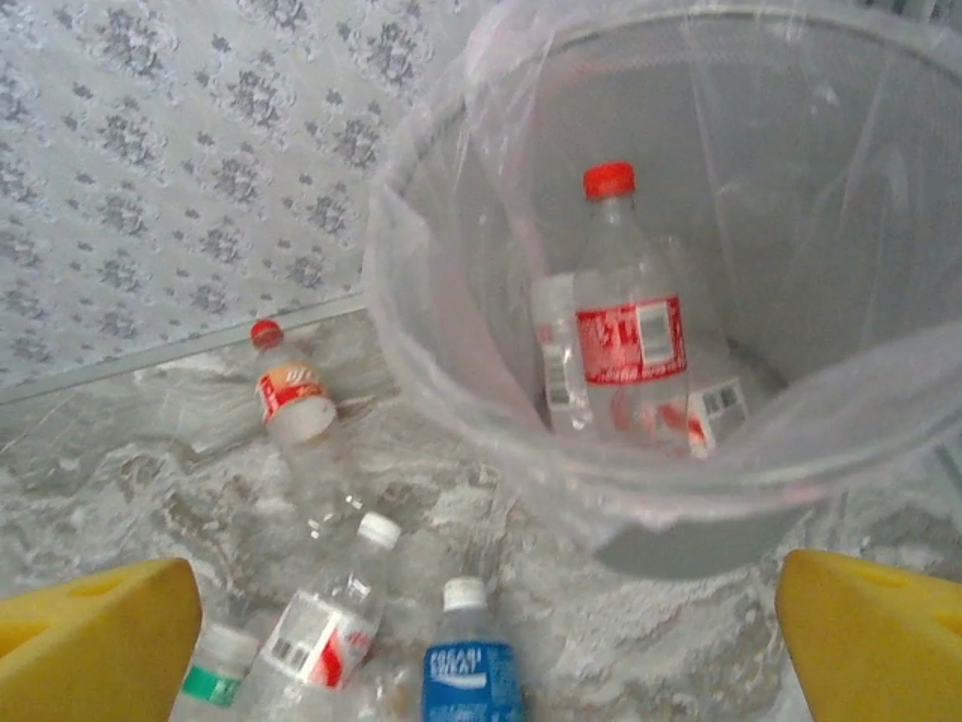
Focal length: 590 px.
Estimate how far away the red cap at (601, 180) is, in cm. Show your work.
Actual size: about 3.0 cm
Edge pixels: (583, 184), (634, 175)
Apparent size = sqrt((634 - 583)^2 + (184 - 175)^2) = 52 px
Depth = focal length * actual size / apparent size = 590 * 3.0 / 52 = 34.0 cm
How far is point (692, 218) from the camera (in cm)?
40.1
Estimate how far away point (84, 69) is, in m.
0.43
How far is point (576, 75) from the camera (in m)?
0.34
